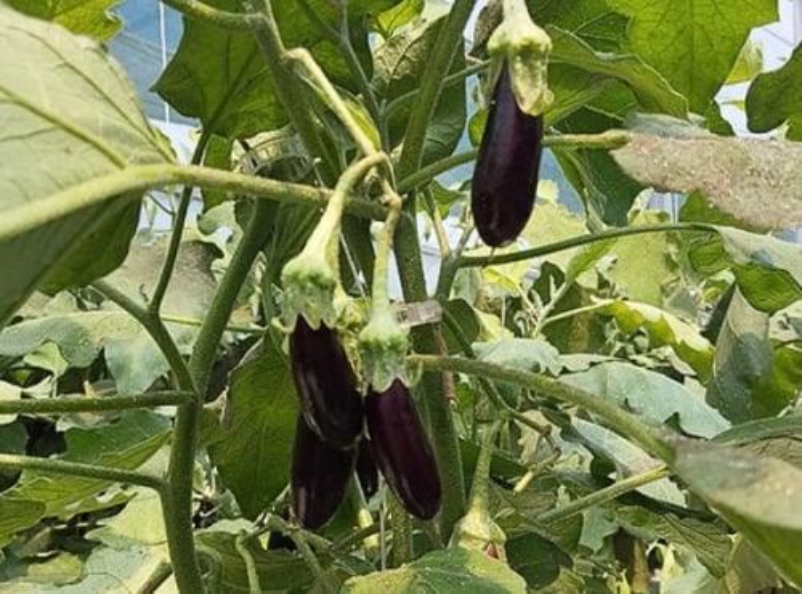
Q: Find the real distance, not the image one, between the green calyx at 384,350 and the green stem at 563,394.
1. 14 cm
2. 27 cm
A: 1
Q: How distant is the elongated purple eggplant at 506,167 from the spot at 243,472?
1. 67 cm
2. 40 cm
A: 1
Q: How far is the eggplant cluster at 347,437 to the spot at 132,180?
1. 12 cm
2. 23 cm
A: 2
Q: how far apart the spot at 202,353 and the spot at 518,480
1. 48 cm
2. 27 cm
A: 1
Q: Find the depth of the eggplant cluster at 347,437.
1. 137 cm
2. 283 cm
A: 1
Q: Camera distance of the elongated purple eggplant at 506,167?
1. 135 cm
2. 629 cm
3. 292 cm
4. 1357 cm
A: 1
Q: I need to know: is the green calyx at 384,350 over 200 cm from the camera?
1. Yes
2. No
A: 2
